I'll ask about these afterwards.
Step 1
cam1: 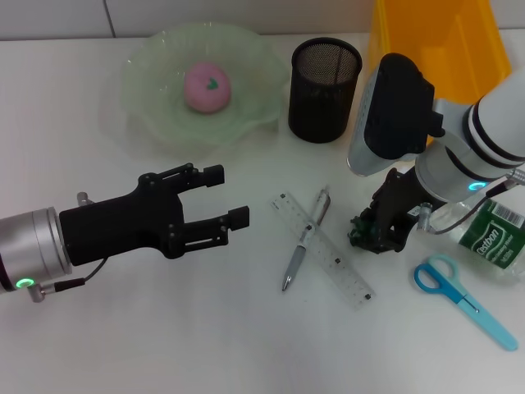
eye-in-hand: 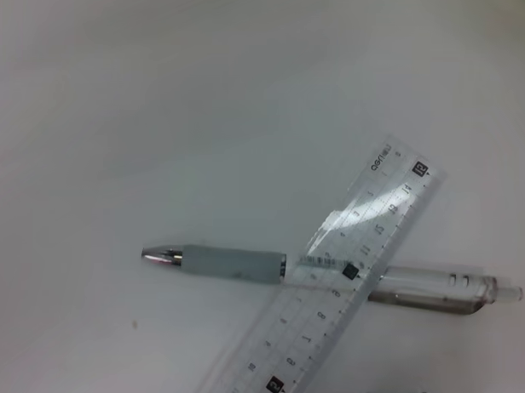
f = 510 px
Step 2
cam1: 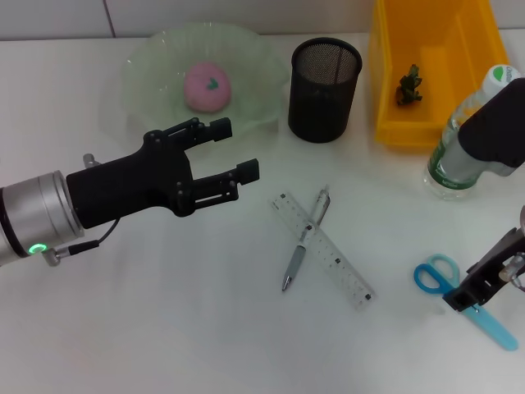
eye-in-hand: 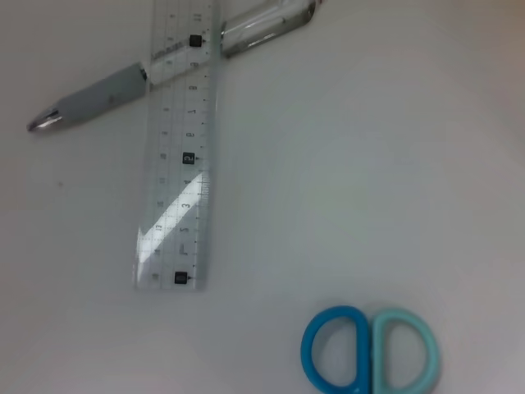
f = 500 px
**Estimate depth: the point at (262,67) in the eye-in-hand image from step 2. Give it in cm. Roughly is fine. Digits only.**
22

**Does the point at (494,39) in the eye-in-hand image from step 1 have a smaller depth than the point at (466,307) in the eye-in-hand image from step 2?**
no

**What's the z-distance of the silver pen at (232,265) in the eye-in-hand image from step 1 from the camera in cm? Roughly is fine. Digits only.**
20

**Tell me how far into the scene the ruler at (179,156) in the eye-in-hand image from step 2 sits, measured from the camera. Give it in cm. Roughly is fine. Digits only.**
22

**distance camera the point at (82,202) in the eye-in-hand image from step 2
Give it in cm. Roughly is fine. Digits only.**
22

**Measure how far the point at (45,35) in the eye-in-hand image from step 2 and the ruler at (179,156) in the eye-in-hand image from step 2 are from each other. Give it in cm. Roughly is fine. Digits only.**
9

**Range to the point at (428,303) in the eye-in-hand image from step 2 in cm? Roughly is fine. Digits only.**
20

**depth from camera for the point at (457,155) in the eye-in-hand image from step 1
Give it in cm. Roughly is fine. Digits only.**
23

